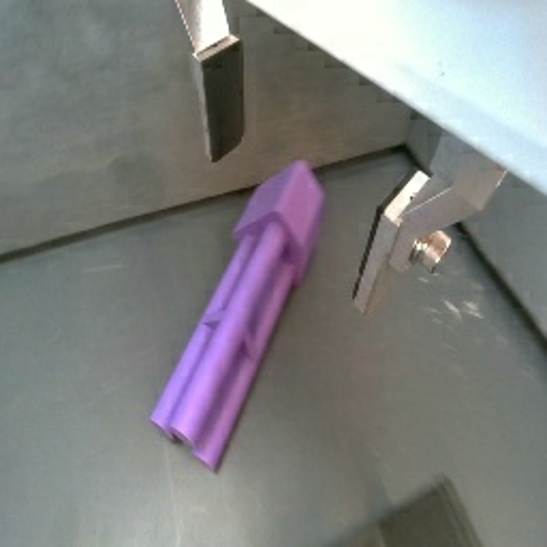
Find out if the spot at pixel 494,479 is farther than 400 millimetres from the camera No
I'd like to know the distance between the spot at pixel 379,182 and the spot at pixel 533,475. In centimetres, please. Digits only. 19.4
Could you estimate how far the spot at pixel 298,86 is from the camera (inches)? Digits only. 11.2
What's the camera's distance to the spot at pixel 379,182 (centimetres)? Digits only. 30.4
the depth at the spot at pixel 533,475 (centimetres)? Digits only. 19.1
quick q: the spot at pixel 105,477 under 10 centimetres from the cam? No
